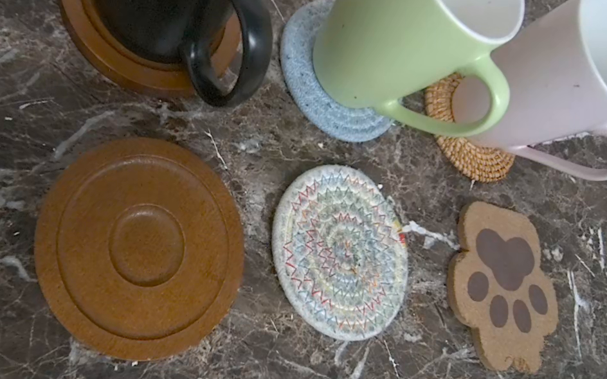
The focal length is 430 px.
Tell me the distance from the viewpoint to the surface at (x=292, y=235). Round it. Answer in a sentence.

The camera's distance to the surface at (x=292, y=235) comes out to 11 in.

Between the surface at (x=32, y=139) and the surface at (x=400, y=89), which is further from where the shot was taken? Answer in a sentence.

Of the surface at (x=400, y=89) and the surface at (x=32, y=139), the one farther from the camera is the surface at (x=400, y=89).

Who is nearer to the camera, the surface at (x=398, y=126) or the surface at (x=422, y=124)? Answer in a sentence.

Of the surface at (x=398, y=126) and the surface at (x=422, y=124), the one in front from the camera's view is the surface at (x=422, y=124).

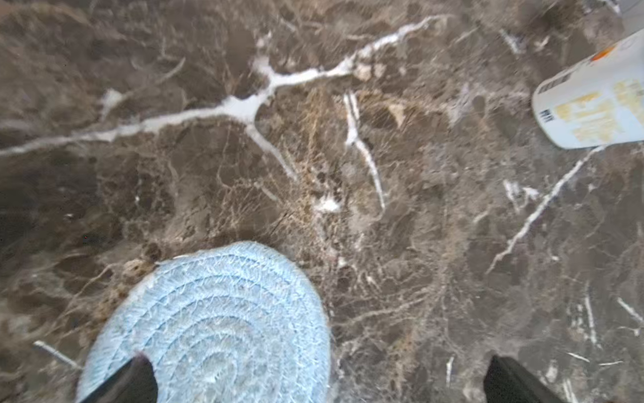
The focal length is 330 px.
Tell me the distance from the viewpoint to the surface at (x=454, y=387). Round it. Answer in a sentence.

The camera's distance to the surface at (x=454, y=387) comes out to 9 in.

Between the surface at (x=22, y=243) and the surface at (x=386, y=371), which is further from where the shot was taken? Answer in a sentence.

Of the surface at (x=386, y=371) and the surface at (x=22, y=243), the one farther from the camera is the surface at (x=386, y=371).

Who is nearer to the camera, the surface at (x=542, y=190) or the surface at (x=612, y=225)? Answer in a sentence.

Of the surface at (x=542, y=190) and the surface at (x=612, y=225), the one in front from the camera's view is the surface at (x=542, y=190).

